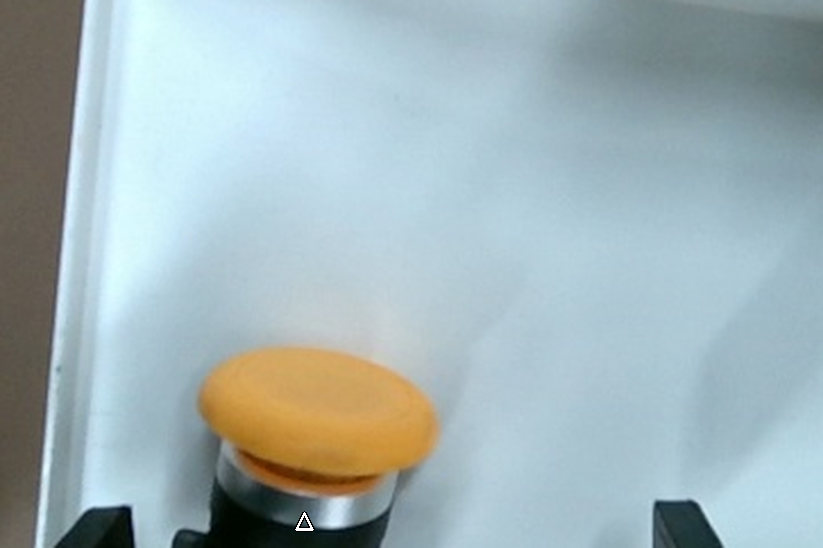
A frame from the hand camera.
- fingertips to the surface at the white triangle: 0.022 m
